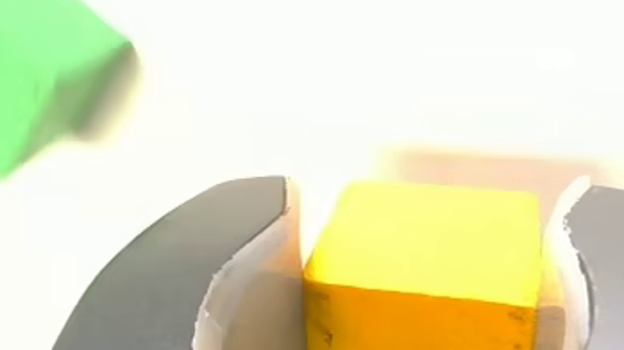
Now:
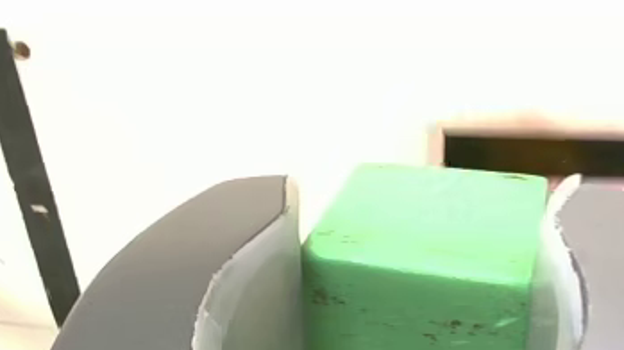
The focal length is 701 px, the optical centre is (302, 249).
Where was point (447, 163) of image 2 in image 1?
hidden
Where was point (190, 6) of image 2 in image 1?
[92, 177]
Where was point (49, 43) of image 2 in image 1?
out of view
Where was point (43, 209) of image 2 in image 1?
out of view
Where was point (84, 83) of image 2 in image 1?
out of view
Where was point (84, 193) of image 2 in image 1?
out of view
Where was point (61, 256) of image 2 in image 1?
out of view
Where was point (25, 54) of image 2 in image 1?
out of view
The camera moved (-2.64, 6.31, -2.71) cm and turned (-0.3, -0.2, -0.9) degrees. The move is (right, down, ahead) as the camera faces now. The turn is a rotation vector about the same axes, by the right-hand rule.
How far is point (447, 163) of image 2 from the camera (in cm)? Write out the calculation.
Same point in image 1: hidden, so can't triangulate
Depth by eye ≈ 26.5 cm
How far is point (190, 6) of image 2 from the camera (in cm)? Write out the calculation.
Same point in image 1: (92, 177)
Lens distortion: small
With the camera's turn undone = (92, 177) rotated by (0.3, 0.2, 0.9) degrees = (96, 170)
Parallax in y = 170 − 6 = 164 px
Pixels from centre = 170 − 249 = -79 px
Depth = (focal length × move down − pixels from centre × move ahead) ÷ parallax = (701 × 6.31 − (-79) × (-2.71)) ÷ 164 = (4423.31 − 214.09) ÷ 164 = 4209.22 ÷ 164 = 25.7 cm
